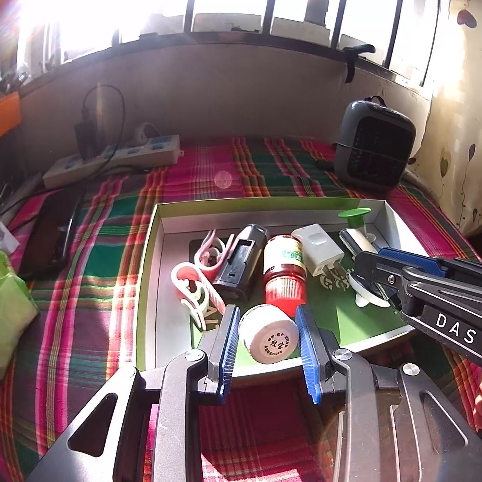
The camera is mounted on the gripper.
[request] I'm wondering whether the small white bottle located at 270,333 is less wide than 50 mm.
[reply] Yes
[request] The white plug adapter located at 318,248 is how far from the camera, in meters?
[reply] 0.184 m
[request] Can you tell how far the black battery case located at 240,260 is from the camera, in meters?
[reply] 0.165 m
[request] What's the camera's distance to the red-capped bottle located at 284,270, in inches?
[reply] 5.9 in
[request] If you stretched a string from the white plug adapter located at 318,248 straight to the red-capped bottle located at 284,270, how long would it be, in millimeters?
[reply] 47 mm
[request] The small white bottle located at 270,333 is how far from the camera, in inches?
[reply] 3.9 in
